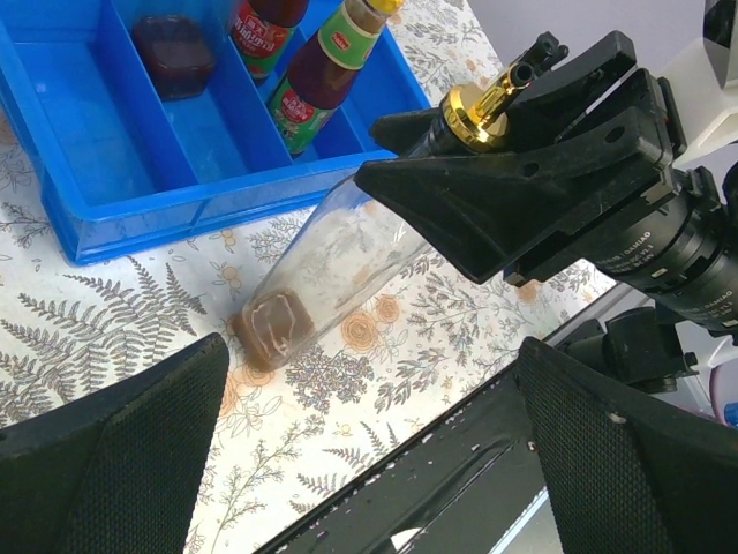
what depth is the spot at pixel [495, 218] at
8 inches
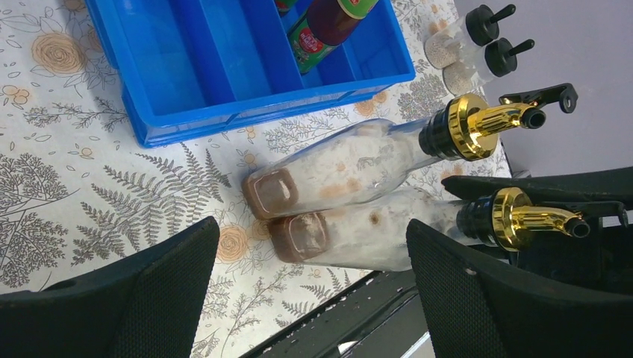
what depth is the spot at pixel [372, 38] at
18 inches
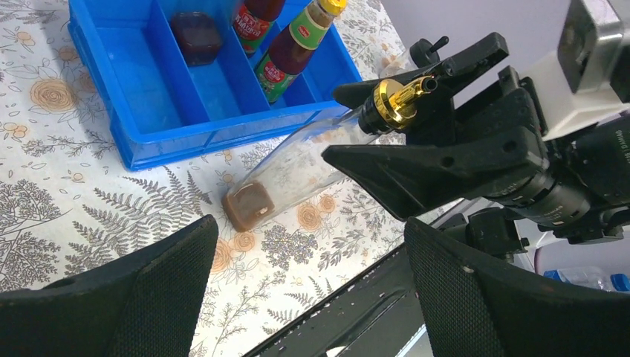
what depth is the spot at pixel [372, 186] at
9 inches
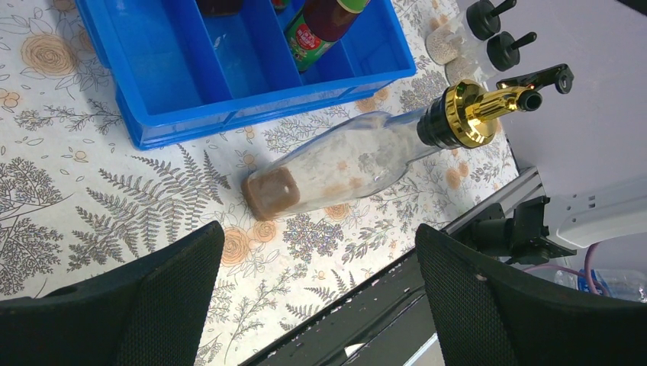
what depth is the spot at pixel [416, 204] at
20 inches
